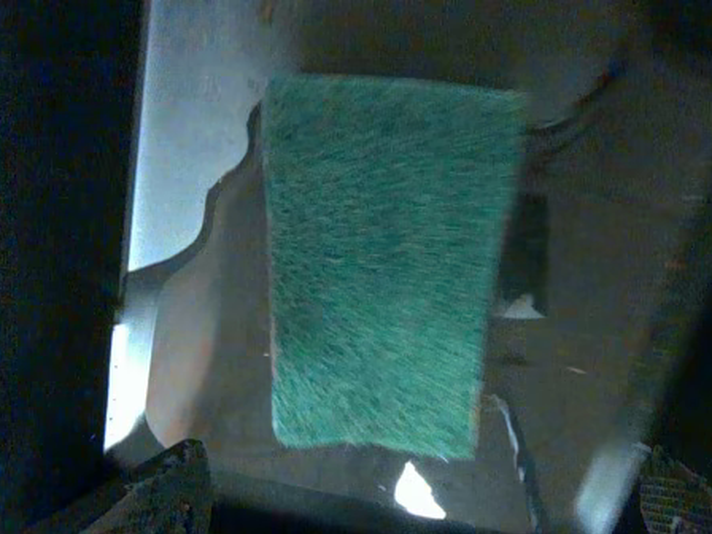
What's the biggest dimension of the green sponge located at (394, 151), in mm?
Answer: 87 mm, roughly.
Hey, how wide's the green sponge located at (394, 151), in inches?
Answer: Looks like 2.0 in.
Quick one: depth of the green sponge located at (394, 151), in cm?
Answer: I'd estimate 11.1 cm.
